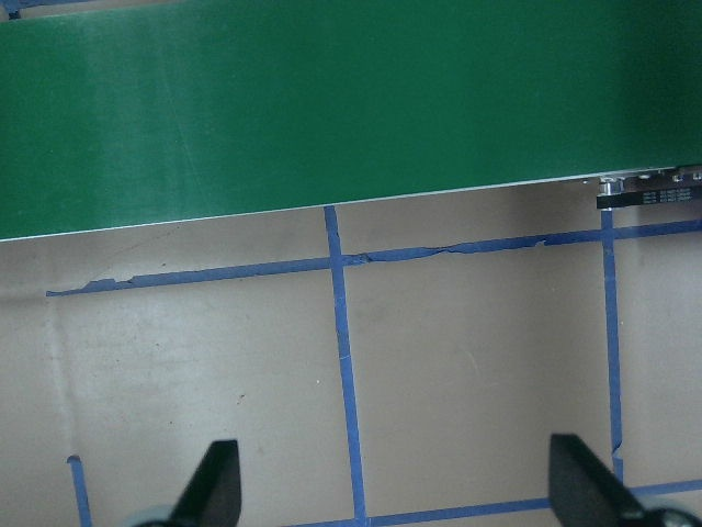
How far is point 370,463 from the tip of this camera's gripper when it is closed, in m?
0.32

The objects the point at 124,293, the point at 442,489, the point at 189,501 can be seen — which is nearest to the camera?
the point at 189,501

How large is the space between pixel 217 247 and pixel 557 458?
0.35 meters

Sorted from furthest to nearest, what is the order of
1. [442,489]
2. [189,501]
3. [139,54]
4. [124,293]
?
[442,489] → [124,293] → [139,54] → [189,501]

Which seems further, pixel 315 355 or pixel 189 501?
pixel 315 355

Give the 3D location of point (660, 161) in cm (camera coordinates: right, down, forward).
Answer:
(22.0, -7.3, 36.3)

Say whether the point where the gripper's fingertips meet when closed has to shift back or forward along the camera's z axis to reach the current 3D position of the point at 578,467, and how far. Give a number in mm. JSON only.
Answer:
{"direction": "back", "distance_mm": 35}

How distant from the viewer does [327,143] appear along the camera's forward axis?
1.177ft

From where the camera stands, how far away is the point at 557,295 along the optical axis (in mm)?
447

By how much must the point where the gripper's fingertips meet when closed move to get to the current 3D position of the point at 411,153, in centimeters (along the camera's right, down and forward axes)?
(2.9, -13.5, 19.9)

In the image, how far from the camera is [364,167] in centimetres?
36.0

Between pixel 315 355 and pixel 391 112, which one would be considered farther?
pixel 315 355

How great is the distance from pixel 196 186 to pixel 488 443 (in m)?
0.33

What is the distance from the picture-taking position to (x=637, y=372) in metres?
0.46

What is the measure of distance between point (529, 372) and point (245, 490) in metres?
0.28

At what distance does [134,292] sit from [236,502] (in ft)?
1.10

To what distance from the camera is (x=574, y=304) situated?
1.470 ft

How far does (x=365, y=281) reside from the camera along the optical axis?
44.1 centimetres

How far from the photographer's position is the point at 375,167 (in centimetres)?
36.0

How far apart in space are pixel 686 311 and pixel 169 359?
457 mm

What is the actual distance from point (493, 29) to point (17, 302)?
0.44 metres

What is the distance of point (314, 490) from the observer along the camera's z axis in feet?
1.51

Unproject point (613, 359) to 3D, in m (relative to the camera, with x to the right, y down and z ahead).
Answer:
(0.232, 0.086, 0.455)

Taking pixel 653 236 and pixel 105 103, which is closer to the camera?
pixel 105 103

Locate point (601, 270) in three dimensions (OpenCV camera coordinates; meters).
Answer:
(0.217, 0.006, 0.445)

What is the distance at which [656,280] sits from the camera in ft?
1.47

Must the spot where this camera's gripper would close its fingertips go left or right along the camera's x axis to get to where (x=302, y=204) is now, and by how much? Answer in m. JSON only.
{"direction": "left", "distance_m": 0.048}
